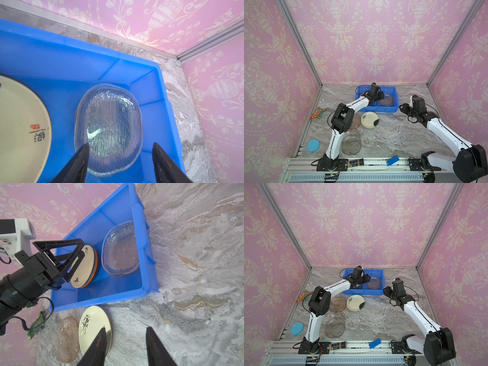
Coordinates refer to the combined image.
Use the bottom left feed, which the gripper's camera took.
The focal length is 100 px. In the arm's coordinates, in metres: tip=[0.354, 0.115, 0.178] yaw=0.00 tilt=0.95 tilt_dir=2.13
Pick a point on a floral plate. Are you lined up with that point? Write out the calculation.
Floral plate: pixel (93, 324)
Spot straight below the gripper: (170, 317)
Error right in the image ~ -0.246 m
Error up in the image ~ -0.030 m
Image right, in the arm's axes = (cos(yaw), sin(yaw)) = (cos(0.00), sin(0.00)) = (1.000, 0.000)
Image up, in the arm's axes = (-sin(yaw), cos(yaw)) = (0.000, 1.000)
Move = error right * image right + error up * image up = -0.246 * (1.000, 0.000) + (-0.030) * (0.000, 1.000) = (-0.246, -0.030) m
New position = tip + move = (0.354, 0.115) + (-0.246, -0.030) = (0.108, 0.085) m
Length of the move = sqrt((-0.246)**2 + (-0.030)**2) = 0.248 m
Lined up (within 0.02 m)? 0.248 >= 0.02, so no
